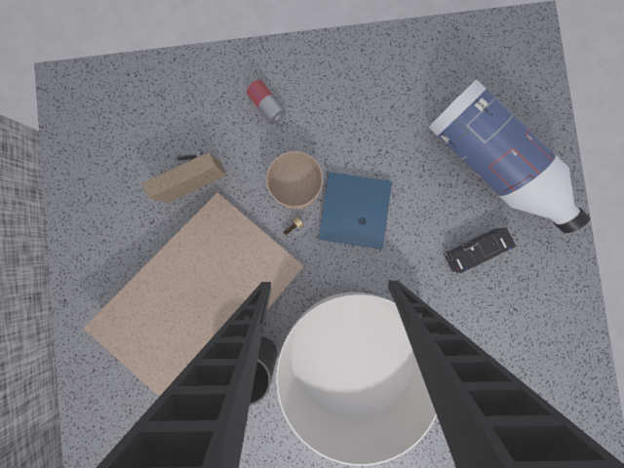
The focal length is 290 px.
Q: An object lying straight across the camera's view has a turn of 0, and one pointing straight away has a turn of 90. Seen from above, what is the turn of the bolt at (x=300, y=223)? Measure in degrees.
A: 40
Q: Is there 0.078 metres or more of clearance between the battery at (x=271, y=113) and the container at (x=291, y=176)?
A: no
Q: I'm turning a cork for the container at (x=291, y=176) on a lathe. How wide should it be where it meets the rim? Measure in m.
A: 0.065
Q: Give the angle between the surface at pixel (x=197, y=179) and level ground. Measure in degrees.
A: 89
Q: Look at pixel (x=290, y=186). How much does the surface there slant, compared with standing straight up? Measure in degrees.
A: 90
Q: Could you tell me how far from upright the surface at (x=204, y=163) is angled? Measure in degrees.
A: 90
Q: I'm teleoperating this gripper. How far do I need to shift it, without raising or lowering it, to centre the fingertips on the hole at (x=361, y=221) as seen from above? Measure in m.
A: 0.074
